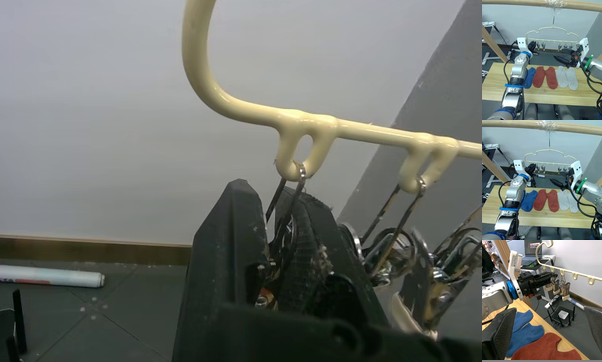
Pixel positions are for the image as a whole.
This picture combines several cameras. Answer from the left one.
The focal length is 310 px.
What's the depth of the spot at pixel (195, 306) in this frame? From the lens, the spot at pixel (195, 306) is about 2.5 inches away.
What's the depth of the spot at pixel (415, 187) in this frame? From the lens, the spot at pixel (415, 187) is about 5.2 inches away.
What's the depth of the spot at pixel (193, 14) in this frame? From the lens, the spot at pixel (193, 14) is about 3.1 inches away.
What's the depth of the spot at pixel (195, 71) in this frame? From the lens, the spot at pixel (195, 71) is about 3.4 inches away.
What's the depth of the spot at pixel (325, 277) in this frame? From the lens, the spot at pixel (325, 277) is about 2.6 inches away.
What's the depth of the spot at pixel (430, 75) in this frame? From the lens, the spot at pixel (430, 75) is about 27.8 inches away.
